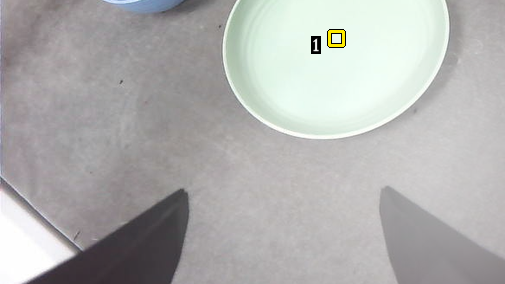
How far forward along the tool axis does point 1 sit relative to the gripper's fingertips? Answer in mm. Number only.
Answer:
259
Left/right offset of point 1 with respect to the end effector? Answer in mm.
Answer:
right 49
